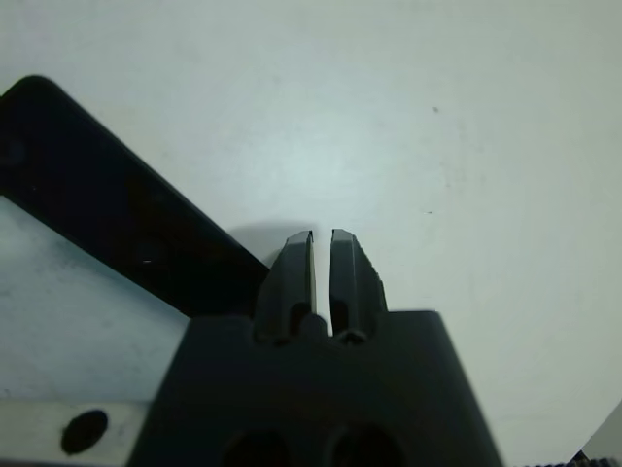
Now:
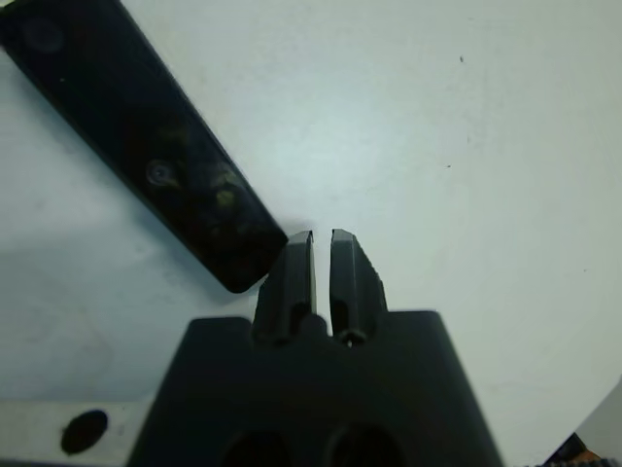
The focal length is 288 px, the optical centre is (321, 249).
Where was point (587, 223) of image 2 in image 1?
[578, 252]
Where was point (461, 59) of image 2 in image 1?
[435, 109]
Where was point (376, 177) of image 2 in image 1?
[352, 230]
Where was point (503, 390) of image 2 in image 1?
[500, 423]
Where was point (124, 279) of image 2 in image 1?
[93, 353]
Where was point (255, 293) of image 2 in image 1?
hidden
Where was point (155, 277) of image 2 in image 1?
[124, 349]
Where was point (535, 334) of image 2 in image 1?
[530, 365]
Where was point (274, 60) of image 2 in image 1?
[241, 132]
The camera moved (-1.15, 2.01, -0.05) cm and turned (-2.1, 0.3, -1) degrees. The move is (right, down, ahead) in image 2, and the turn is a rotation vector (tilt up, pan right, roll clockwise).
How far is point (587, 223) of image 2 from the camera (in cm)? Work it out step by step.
In image 1: (578, 252)
Lens distortion: small
Without the rotation = (578, 252) rotated by (2.1, -0.3, 1) degrees = (575, 246)
Parallax in y = 246 - 223 = 23 px
Pixels from centre = 246 - 249 = -3 px
Depth = (focal length × move down - pixels from centre × move ahead) / parallax = (288 × 2.01 - (-3) × (-0.05)) / 23 = (578.88 - 0.15) / 23 = 578.73 / 23 = 25.2 cm
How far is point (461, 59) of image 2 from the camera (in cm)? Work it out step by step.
In image 1: (435, 109)
Lens distortion: small
Without the rotation = (435, 109) rotated by (2.1, -0.3, 1) degrees = (438, 98)
Parallax in y = 98 - 59 = 39 px
Pixels from centre = 98 - 249 = -151 px
Depth = (focal length × move down - pixels from centre × move ahead) / parallax = (288 × 2.01 - (-151) × (-0.05)) / 39 = (578.88 - 7.55) / 39 = 571.33 / 39 = 14.6 cm
